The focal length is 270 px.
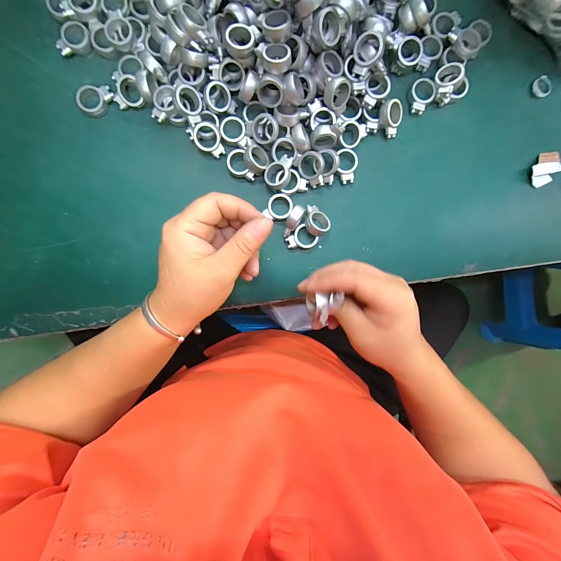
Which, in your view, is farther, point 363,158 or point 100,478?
point 363,158

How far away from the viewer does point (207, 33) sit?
0.244 meters

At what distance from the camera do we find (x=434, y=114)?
0.291 metres

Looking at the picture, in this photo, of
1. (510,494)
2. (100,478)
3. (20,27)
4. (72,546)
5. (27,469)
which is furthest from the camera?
(20,27)

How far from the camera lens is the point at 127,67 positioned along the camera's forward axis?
266 mm

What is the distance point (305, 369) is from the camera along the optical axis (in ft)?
0.895

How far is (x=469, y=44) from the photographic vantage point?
0.909 ft

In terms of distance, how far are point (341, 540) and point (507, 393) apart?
128.9cm

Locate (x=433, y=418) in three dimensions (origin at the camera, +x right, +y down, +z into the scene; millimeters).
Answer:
(141, 128, 248)

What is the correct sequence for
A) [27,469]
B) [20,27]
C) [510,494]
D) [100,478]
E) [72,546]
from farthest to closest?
[20,27]
[510,494]
[27,469]
[100,478]
[72,546]

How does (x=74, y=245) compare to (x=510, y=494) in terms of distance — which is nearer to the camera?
(x=510, y=494)

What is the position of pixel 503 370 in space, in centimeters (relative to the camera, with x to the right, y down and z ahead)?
(87.1, 35.2, 104.5)

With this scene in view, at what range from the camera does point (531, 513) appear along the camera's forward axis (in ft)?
0.620

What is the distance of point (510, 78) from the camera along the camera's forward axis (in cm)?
29.6

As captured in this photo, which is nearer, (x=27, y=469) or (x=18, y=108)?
(x=27, y=469)

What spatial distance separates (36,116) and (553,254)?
570 mm

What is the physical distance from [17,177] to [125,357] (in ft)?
0.751

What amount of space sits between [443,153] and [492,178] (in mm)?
61

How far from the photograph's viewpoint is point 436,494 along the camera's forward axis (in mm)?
171

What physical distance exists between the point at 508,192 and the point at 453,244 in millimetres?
86

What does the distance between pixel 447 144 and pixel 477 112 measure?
0.161ft

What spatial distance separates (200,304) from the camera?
20.1 cm

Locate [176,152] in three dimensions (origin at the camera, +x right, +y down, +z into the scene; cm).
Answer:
(-10.8, -13.4, 27.9)
